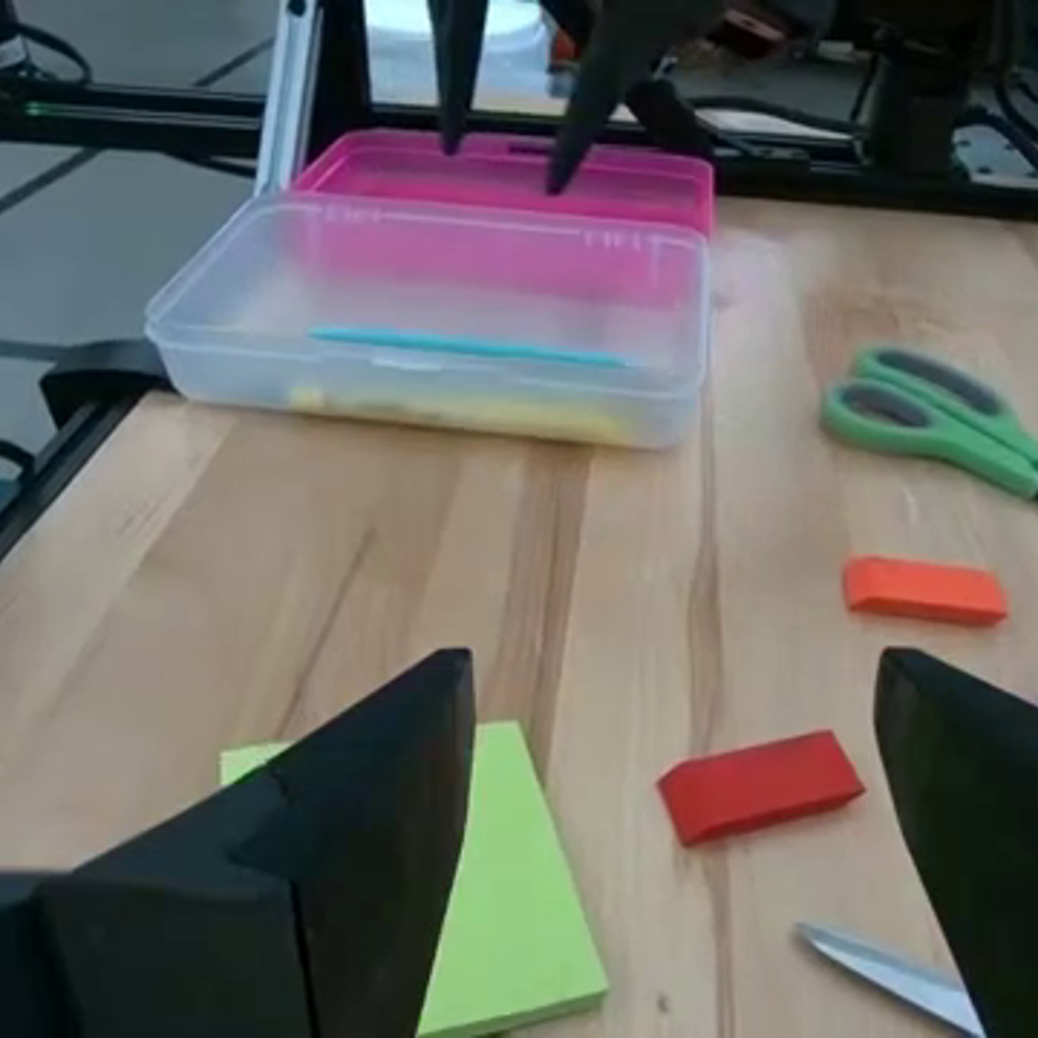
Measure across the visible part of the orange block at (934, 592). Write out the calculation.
Physical span ≈ 5.1 cm
Edge pixels: (841, 580), (1005, 601)
Span in the image = sqrt((1005 - 841)^2 + (601 - 580)^2) = 165 px
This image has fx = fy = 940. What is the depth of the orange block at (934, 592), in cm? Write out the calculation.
Distance = focal length * physical span / span in the image = 940 * 5.1 / 165 = 29.1 cm
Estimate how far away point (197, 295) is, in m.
0.382
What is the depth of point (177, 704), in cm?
25.7
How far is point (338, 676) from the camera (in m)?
0.268
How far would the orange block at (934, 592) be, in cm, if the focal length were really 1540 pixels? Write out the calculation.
Distance = focal length * physical span / span in the image = 1540 * 5.1 / 165 = 47.6 cm
